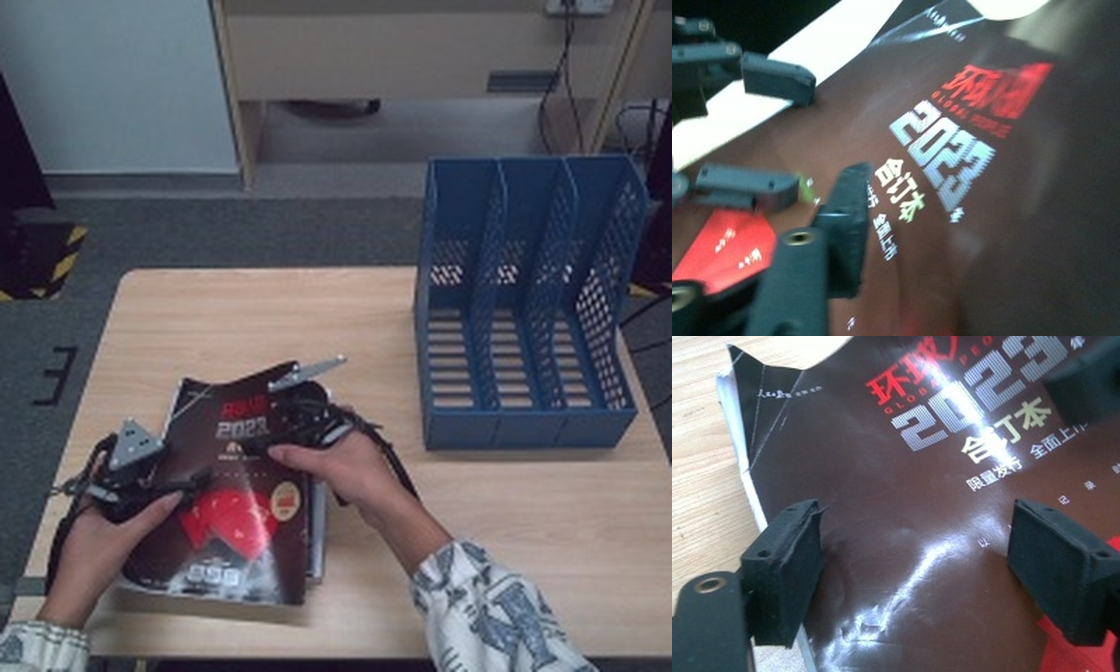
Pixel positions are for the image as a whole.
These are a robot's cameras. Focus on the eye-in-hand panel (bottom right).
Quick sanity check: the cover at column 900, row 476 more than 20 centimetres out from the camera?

no

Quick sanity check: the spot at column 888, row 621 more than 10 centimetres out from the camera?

no

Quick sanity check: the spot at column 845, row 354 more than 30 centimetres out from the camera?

no

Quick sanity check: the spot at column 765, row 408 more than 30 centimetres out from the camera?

no

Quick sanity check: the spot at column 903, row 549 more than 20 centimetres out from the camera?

no

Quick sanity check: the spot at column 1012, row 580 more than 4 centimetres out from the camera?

yes

